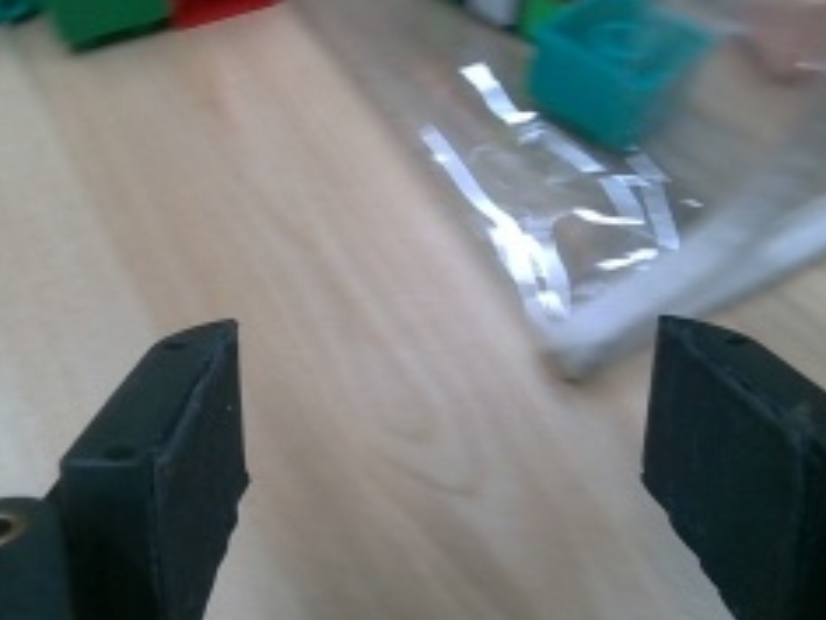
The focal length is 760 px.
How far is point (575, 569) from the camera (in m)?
0.132
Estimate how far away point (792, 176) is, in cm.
12.9
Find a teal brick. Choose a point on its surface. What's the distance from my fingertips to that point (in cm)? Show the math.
Where the fingertips would meet: pixel (444, 363), depth ≈ 11.2 cm
Teal brick: pixel (610, 61), depth ≈ 18.2 cm
Ahead = object depth - fingertip depth = 18.2 - 11.2 = 7.0 cm
Right of the fingertips ≈ 4.5 cm
Down from the fingertips ≈ -6.8 cm
Distance = sqrt(ahead^2 + right^2 + down^2) = sqrt(7.0^2 + 4.5^2 + (-6.8)^2) = 10.7 cm
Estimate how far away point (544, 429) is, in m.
0.147
